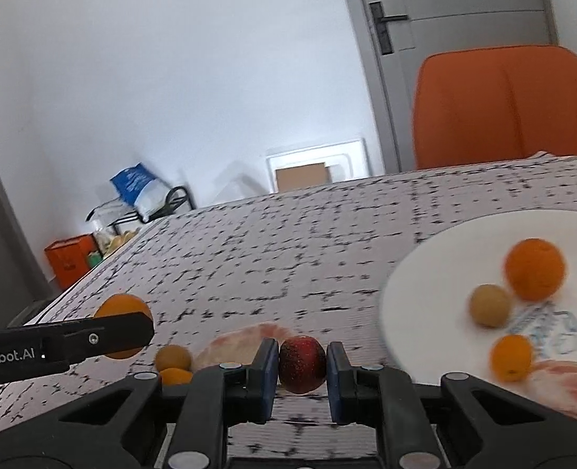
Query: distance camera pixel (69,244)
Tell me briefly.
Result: Somewhere near 2.24 m.
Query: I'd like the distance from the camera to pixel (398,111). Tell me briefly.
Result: I'd say 1.59 m.
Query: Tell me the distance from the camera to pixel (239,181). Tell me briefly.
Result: I'd estimate 1.94 m.
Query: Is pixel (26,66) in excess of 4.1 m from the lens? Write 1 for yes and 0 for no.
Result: 0
